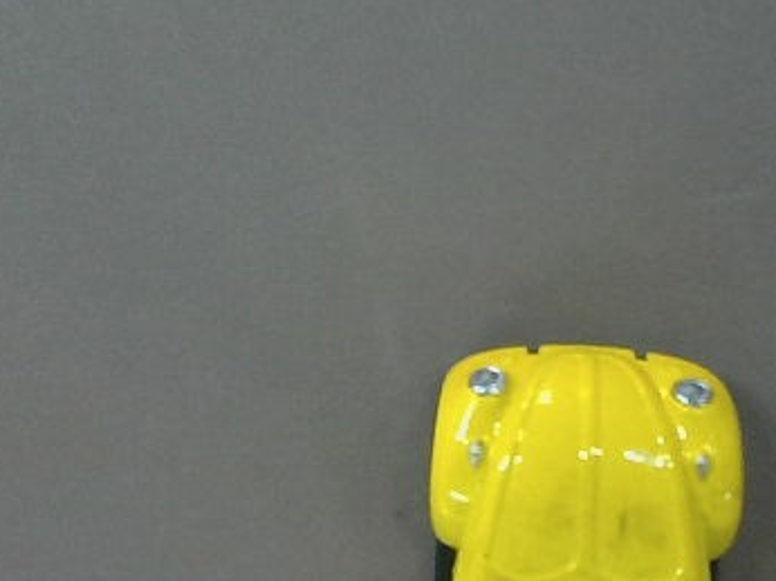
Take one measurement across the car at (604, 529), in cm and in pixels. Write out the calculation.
Actual size ≈ 4.4 cm
Edges: (433, 529), (738, 529)
Size in the image = 738 - 433 = 305 px
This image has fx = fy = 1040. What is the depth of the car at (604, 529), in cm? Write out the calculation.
Depth = focal length * actual size / size in the image = 1040 * 4.4 / 305 = 15.0 cm
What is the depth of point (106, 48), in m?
0.185
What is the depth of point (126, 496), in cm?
18.2
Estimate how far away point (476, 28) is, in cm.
18.1
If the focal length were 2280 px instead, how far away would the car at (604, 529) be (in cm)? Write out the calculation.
Depth = focal length * actual size / size in the image = 2280 * 4.4 / 305 = 32.9 cm
